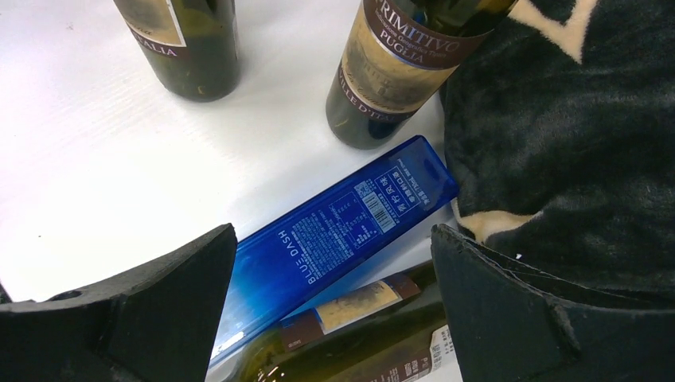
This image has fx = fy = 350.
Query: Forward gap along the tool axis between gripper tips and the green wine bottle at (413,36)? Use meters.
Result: 0.088
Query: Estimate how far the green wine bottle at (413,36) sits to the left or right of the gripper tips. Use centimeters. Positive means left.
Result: -4.1
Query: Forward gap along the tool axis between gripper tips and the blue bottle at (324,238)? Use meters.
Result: 0.047
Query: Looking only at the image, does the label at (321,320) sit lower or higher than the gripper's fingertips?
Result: Lower
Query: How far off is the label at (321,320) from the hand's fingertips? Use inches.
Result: 4.3
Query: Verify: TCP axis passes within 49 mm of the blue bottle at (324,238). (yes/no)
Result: No
